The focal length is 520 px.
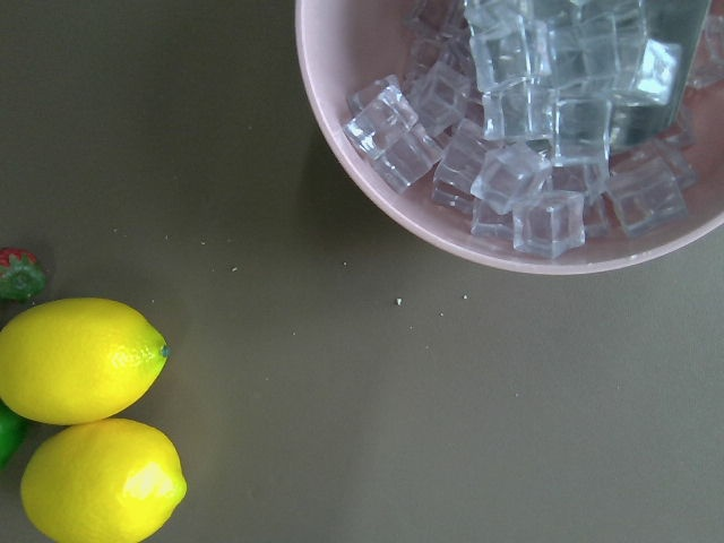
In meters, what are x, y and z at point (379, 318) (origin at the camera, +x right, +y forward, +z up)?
(0.009, 0.301, -0.028)

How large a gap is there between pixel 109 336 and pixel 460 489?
209mm

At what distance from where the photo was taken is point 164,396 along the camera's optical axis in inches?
12.43

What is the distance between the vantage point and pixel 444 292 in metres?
0.297

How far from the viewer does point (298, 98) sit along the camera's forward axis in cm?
30.3

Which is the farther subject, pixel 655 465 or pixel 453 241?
pixel 655 465

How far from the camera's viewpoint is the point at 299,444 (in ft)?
1.010

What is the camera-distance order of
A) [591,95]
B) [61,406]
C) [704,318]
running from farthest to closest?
[704,318] > [61,406] > [591,95]

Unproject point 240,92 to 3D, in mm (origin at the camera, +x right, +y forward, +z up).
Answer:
(-72, 306, 104)

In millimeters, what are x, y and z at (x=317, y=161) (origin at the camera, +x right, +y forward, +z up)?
(-27, 302, 63)

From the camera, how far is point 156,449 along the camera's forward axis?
275mm

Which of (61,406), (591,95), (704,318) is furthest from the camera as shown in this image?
(704,318)

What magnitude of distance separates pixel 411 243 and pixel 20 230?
0.241 m

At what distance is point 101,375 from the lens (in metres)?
0.261

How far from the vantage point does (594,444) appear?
0.290 m

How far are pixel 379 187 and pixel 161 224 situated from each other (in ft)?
0.526

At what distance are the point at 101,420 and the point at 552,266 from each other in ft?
0.803

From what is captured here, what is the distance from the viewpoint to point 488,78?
21.2cm

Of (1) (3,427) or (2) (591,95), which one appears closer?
(2) (591,95)

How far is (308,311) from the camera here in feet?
1.001

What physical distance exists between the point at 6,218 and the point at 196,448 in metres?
0.185

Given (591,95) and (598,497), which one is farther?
(598,497)

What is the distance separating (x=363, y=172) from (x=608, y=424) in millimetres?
200
